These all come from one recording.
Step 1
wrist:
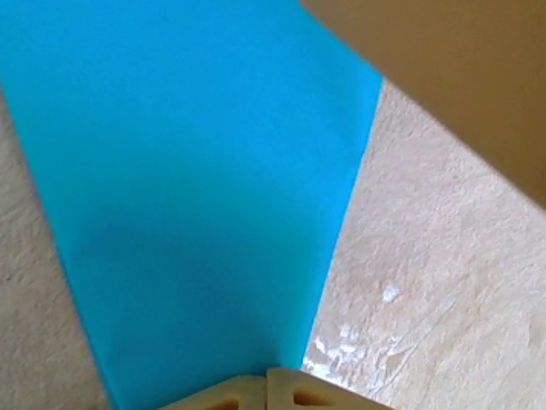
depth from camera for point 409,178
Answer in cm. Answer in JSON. {"estimate_cm": 10.4}
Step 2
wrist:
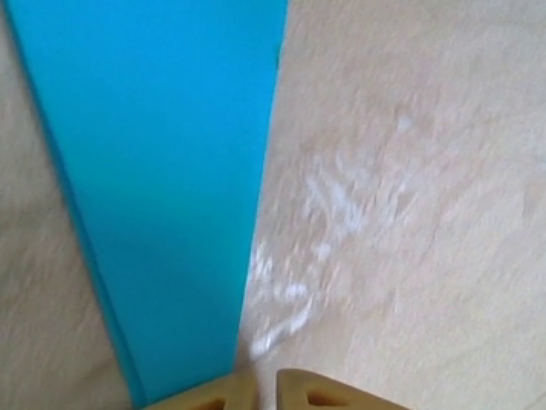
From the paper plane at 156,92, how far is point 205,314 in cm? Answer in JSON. {"estimate_cm": 3.3}
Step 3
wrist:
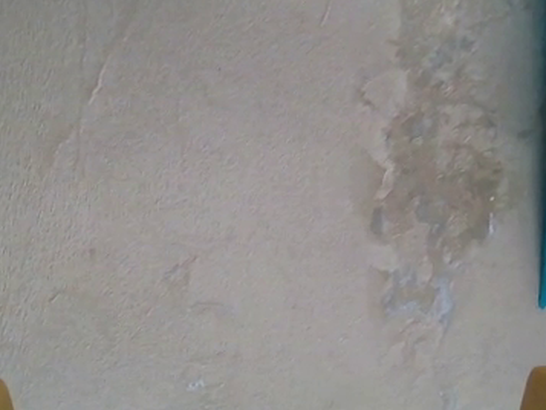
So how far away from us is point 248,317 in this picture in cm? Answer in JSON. {"estimate_cm": 19.4}
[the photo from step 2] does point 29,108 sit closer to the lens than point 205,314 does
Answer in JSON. {"estimate": true}
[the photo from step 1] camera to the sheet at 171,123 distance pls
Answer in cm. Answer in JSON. {"estimate_cm": 7.6}
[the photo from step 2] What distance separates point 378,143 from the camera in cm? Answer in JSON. {"estimate_cm": 10.2}
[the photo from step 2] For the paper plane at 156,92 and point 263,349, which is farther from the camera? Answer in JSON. {"estimate": "point 263,349"}
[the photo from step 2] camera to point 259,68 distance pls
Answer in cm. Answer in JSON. {"estimate_cm": 8.4}
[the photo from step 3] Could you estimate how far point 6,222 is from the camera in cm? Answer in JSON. {"estimate_cm": 14.8}
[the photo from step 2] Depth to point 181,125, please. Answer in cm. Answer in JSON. {"estimate_cm": 7.8}
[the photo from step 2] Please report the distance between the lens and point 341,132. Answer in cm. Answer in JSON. {"estimate_cm": 9.6}
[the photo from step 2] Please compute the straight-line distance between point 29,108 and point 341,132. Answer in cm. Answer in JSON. {"estimate_cm": 4.9}
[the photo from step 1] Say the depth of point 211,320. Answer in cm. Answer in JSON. {"estimate_cm": 8.5}
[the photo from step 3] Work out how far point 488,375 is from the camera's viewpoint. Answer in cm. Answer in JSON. {"estimate_cm": 27.5}
